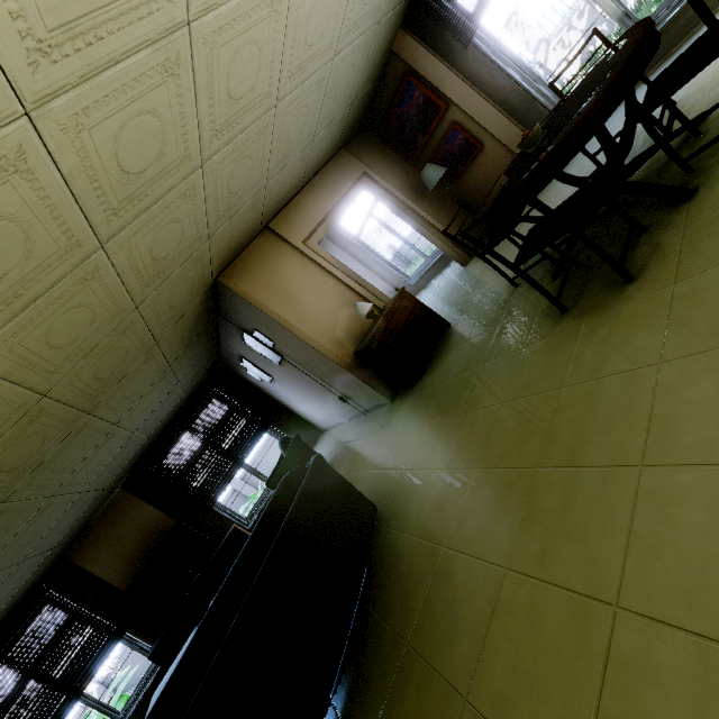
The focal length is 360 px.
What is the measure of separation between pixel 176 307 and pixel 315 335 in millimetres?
1661

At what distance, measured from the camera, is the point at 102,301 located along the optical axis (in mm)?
2799

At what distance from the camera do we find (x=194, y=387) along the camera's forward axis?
23.9 feet

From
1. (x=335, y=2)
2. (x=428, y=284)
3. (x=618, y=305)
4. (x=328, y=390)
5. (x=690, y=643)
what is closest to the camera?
(x=690, y=643)

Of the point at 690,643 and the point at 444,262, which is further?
the point at 444,262

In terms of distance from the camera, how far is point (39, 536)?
189 inches

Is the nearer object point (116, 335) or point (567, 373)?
point (567, 373)

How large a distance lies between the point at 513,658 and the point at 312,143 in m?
5.23

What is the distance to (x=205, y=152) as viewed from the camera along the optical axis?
9.05ft

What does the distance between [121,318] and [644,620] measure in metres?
3.82

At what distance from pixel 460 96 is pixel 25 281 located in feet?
18.1

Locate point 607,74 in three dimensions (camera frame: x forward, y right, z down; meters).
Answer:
(2.60, 1.79, -2.06)

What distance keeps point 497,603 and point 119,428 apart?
16.8ft

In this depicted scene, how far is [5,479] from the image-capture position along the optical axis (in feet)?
10.3

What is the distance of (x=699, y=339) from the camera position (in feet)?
4.80

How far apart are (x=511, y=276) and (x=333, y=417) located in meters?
4.30

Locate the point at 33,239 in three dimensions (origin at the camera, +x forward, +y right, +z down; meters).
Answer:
(1.92, -1.74, -0.64)

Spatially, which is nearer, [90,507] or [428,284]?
[90,507]

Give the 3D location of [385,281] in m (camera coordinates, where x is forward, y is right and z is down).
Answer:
(9.16, 0.67, -1.99)

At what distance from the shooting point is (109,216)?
2.30 m

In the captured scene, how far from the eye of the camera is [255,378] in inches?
297

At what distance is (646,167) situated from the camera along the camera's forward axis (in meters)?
2.73

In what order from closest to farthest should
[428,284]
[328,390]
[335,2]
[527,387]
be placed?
[527,387], [335,2], [328,390], [428,284]
